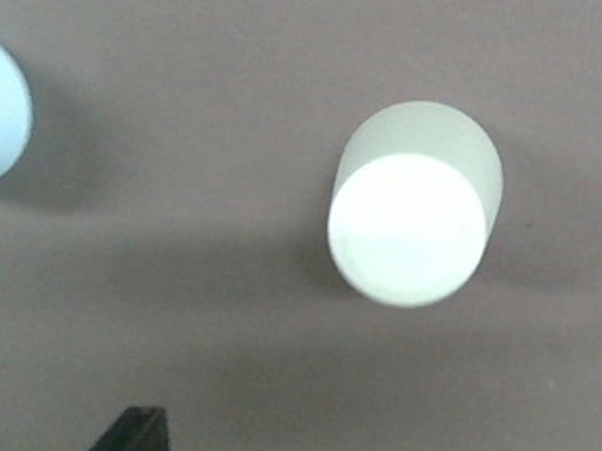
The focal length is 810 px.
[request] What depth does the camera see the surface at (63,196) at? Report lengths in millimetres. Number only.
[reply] 399
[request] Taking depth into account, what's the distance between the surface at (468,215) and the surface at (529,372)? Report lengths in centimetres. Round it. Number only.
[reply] 13
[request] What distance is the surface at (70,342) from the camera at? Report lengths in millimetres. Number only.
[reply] 417
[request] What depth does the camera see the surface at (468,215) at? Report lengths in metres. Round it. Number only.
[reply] 0.28
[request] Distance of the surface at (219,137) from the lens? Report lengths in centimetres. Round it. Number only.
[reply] 38
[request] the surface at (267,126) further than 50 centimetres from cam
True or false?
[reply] false
